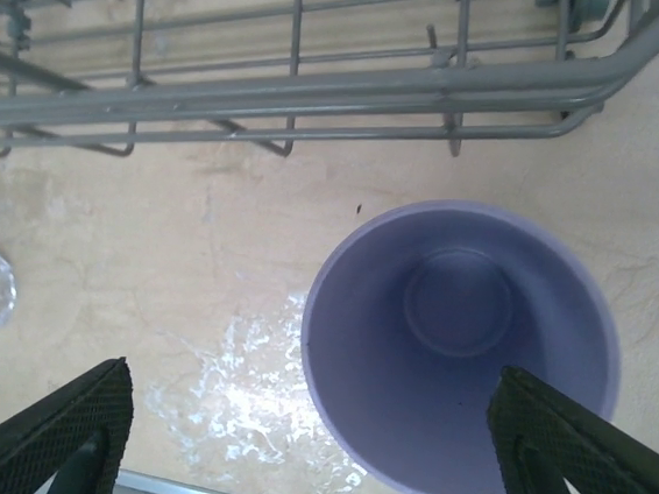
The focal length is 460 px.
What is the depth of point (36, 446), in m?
0.069
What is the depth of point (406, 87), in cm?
11.6
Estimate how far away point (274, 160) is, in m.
0.291
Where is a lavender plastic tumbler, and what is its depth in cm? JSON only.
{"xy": [456, 346], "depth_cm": 25.0}
